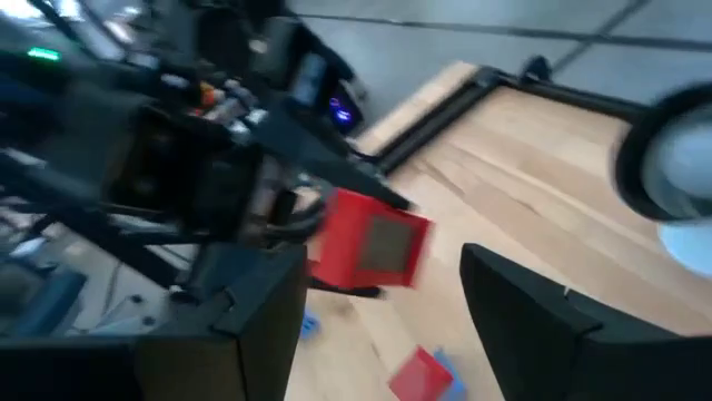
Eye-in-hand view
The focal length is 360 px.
Operator: What's the depth of point 585,50 in this frame? Round it.
Robot: 1.9 meters
Operator: Can you tell if point 539,160 is closer to the camera than point 655,109? (Y/N)
Robot: N
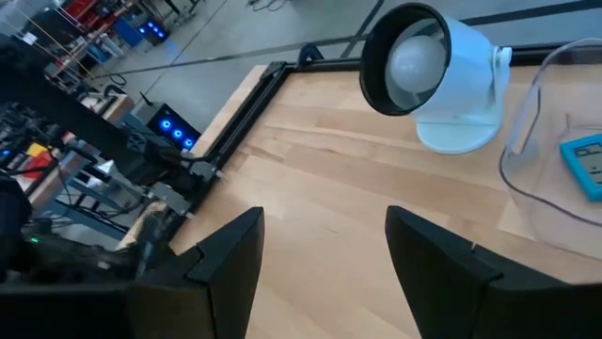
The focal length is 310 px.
Operator: What's the depth of point 503,238 in this frame? Round it.
Robot: 0.3 meters
Operator: Can you tell if point 260,101 is closer to the camera than point 42,18? (Y/N)
Robot: Y
